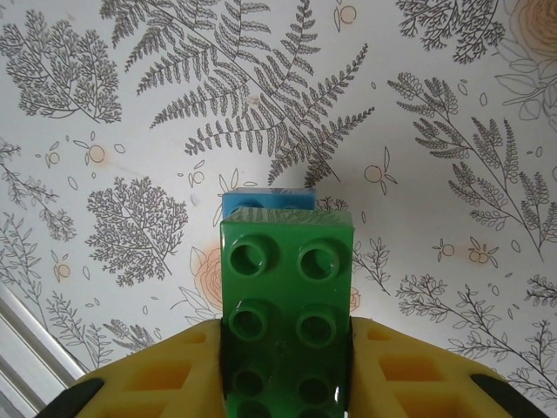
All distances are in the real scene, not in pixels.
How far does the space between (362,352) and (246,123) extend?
0.406 feet

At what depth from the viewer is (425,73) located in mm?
153

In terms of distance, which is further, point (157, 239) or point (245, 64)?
point (157, 239)

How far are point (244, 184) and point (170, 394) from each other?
0.12 metres

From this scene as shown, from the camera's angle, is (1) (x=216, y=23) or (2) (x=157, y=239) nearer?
(1) (x=216, y=23)

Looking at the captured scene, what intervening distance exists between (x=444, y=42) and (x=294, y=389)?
0.501ft

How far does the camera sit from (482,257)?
0.16 meters

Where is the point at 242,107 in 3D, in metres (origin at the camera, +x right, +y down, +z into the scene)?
(-0.019, -0.050, 0.166)

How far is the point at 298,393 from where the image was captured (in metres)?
0.08

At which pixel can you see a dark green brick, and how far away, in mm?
[287,296], 80 mm

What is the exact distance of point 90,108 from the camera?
177 mm

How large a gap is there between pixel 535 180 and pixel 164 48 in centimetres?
18.7

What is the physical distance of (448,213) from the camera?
16.2 centimetres

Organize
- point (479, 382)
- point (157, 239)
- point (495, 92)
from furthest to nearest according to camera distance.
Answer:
point (157, 239) > point (495, 92) > point (479, 382)

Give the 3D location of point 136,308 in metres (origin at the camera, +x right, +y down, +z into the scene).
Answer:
(-0.083, 0.057, 0.193)

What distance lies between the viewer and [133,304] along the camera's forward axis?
0.19 m

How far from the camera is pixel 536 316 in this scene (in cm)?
16.4

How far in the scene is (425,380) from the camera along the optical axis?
0.231 ft
